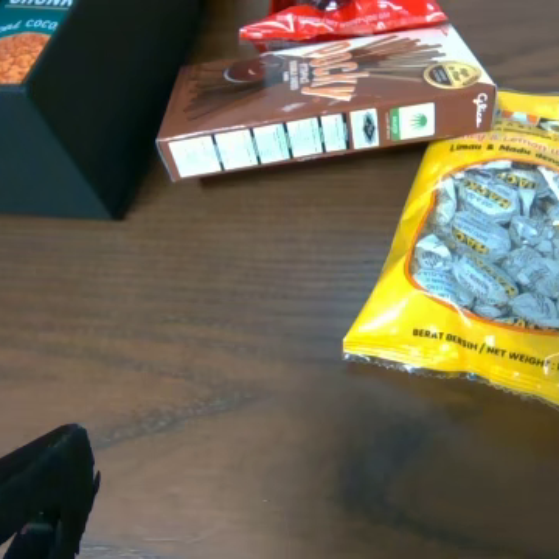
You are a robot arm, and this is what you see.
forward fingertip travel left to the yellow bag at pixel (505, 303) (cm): 9
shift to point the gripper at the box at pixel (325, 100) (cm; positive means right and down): 0, -5
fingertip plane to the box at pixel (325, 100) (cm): 16
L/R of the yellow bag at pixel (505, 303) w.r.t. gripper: right
